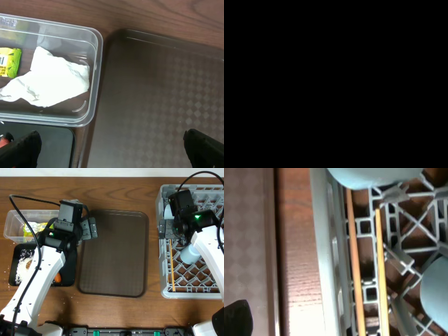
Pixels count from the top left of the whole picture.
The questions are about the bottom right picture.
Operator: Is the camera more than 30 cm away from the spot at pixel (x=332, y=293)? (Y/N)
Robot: N
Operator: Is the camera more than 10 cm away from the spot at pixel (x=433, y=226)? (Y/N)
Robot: Y
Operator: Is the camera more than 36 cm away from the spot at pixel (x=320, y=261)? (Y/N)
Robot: N
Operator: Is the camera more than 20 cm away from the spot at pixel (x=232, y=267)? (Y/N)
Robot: Y
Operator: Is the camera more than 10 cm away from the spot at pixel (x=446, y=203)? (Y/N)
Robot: Y
